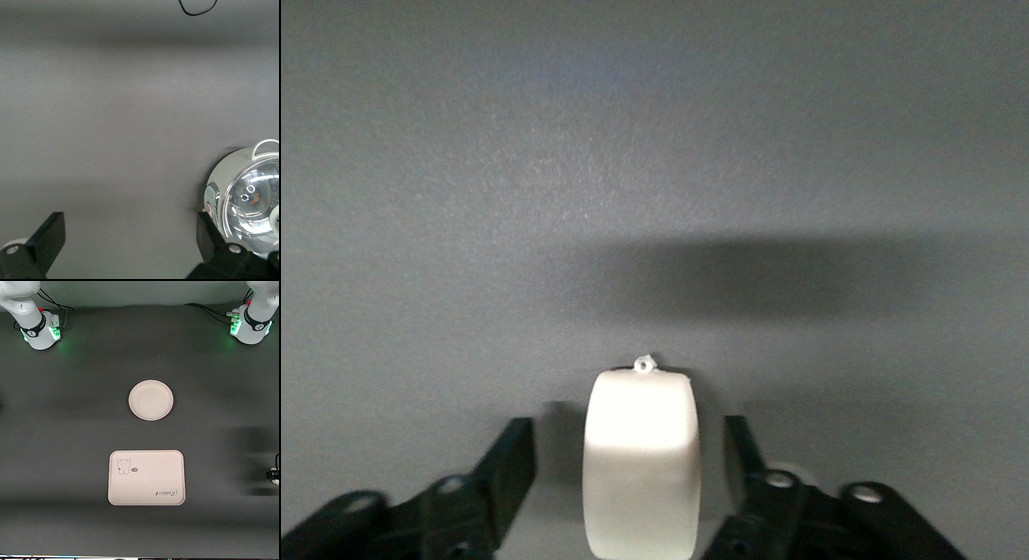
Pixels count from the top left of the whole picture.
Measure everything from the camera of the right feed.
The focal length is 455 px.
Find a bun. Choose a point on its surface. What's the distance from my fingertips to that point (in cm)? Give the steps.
Where the fingertips would meet: at (630, 455), depth: about 16.4 cm
Bun: at (642, 455), depth: about 13.4 cm
Forward = object depth - fingertip depth = 13.4 - 16.4 = -3.0 cm
Right of the fingertips: about 0.6 cm
Down from the fingertips: about -1.1 cm
Distance = sqrt(forward^2 + right^2 + down^2) = sqrt((-3.0)^2 + 0.6^2 + (-1.1)^2) = 3.3 cm
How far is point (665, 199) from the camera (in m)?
0.154
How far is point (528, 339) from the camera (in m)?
0.163
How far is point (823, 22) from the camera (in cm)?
14.5
